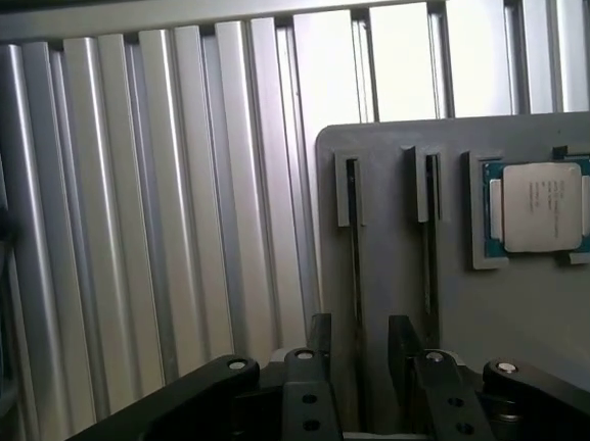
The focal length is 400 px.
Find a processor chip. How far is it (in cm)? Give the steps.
Position in the image: (542, 192)
Edges: (540, 164), (544, 251)
Apparent size = √((544 - 540)² + (251 - 164)²) = 87 px
True size ≈ 4.2 cm
Depth = focal length × true size / apparent size = 400 × 4.2 / 87 = 19.3 cm
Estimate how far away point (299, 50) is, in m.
0.21
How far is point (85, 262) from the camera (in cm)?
21.9
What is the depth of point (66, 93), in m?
0.22
